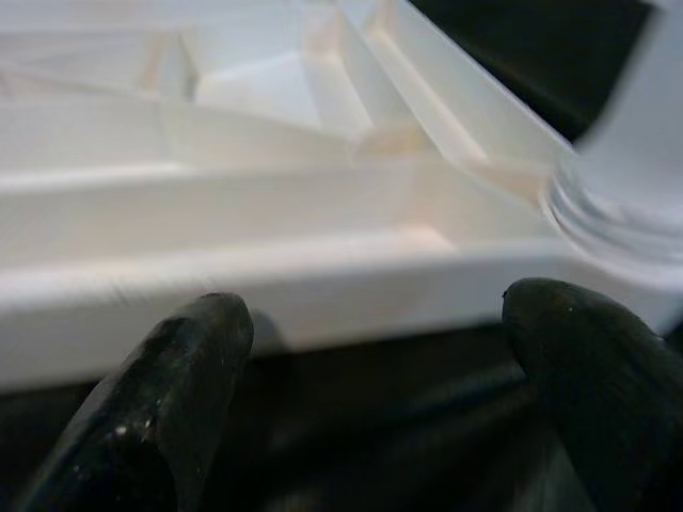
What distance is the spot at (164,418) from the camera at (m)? 0.063 metres.
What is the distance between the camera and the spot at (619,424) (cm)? It's roughly 6.3 centimetres from the lens.
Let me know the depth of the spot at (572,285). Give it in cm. About 8.6 centimetres.
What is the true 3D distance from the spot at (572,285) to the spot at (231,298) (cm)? approx 7.0 centimetres
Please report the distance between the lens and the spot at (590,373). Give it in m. Maybe 0.069 metres.
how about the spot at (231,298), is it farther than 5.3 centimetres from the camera yes
